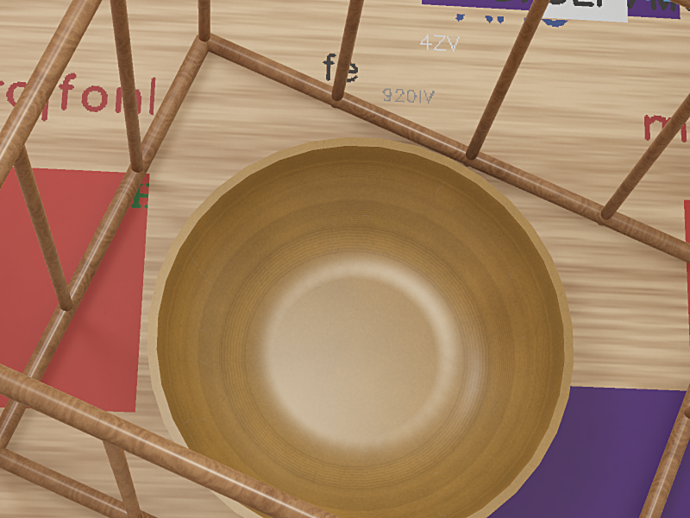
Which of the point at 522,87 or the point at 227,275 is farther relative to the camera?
the point at 522,87

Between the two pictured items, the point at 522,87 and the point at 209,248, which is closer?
the point at 209,248

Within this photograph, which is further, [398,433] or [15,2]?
[15,2]

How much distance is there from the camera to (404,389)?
20.92 inches

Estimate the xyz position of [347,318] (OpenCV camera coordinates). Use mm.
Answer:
(1, 20, 537)

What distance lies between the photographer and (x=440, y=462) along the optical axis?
522 mm

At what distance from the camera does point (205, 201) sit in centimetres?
51.6

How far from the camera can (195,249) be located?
0.52m

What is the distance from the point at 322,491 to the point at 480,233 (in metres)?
0.10

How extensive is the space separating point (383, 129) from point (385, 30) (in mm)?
38

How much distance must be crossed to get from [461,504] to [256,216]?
11.6 cm

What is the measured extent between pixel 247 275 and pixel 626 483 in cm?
14.4

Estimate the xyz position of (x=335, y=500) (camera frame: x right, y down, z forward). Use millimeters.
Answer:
(-3, 77, 512)

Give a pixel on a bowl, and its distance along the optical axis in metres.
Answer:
(363, 333), 0.536 metres

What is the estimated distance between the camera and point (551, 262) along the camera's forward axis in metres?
0.52

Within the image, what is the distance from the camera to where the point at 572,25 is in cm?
57.9

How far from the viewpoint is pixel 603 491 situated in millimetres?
531

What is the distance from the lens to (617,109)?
0.57 m
